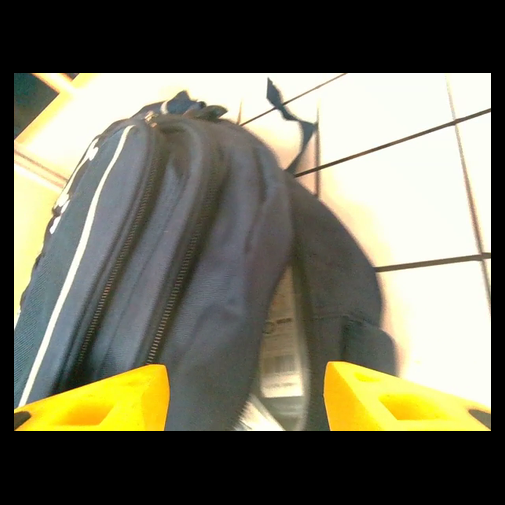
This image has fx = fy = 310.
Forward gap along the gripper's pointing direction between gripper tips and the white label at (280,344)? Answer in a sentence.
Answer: Moving straight along its axis, the tool tip reaches the level of the white label at (280,344) after 2.9 inches.
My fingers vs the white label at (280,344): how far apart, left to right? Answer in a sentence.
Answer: The side-to-side move that centers the gripper on the white label at (280,344) is 0.9 inches right.
